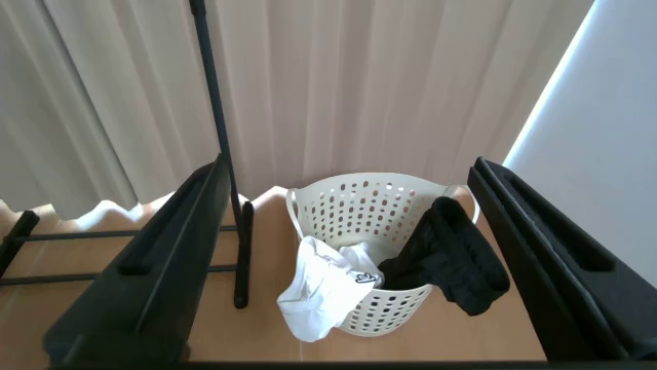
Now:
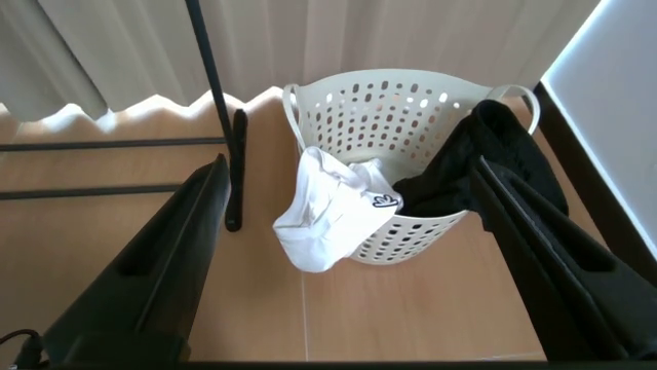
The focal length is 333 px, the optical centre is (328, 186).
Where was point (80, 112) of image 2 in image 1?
[113, 206]
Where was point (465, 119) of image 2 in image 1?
[427, 211]
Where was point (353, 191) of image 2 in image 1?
[340, 270]
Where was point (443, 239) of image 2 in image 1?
[422, 311]
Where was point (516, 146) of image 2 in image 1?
[464, 232]
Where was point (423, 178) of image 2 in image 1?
[399, 258]
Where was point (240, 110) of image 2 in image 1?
[248, 202]
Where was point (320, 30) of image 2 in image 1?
[314, 140]
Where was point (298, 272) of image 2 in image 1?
[297, 343]
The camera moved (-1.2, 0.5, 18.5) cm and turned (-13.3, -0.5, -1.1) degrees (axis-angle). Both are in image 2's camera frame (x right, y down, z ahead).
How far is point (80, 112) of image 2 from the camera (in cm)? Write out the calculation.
In image 1: (113, 206)
Lens distortion: small
Corrected for the turn = (113, 206) rotated by (13.3, 0.5, 1.1) degrees = (114, 124)
Disparity in x = 114 - 80 = 34 px
Pixels from centre = 114 - 328 = -214 px
Depth = (focal length × move right - pixels from centre × move ahead) / disparity = (333 × (-1.2) - (-214) × 18.5) / 34 = (-399.6 - (-3959)) / 34 = 3559.4 / 34 = 104.7 cm
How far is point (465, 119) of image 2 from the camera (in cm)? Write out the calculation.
In image 1: (427, 211)
Lens distortion: small
Corrected for the turn = (427, 211) rotated by (13.3, 0.5, 1.1) degrees = (431, 135)
Disparity in x = 431 - 465 = -34 px
Pixels from centre = 431 - 328 = 103 px
Depth = (focal length × move right - pixels from centre × move ahead) / disparity = (333 × (-1.2) - 103 × 18.5) / (-34) = (-399.6 - 1905.5) / (-34) = -2305.1 / (-34) = 67.8 cm
